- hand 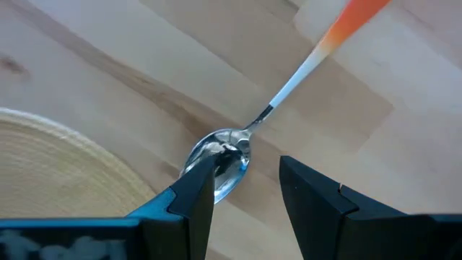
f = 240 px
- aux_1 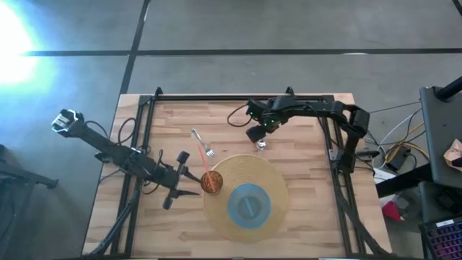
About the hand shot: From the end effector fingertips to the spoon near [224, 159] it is 0.061 metres.
